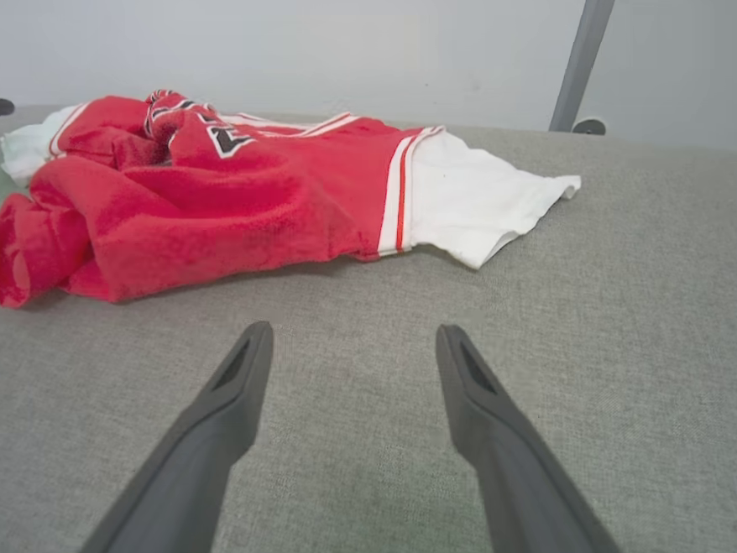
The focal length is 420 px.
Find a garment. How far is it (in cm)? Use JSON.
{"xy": [216, 195], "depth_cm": 22.6}
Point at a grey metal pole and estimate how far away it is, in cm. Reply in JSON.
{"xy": [581, 44], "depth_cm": 47.7}
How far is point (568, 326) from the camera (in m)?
0.219
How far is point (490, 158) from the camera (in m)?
0.322
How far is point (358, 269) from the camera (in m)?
0.250
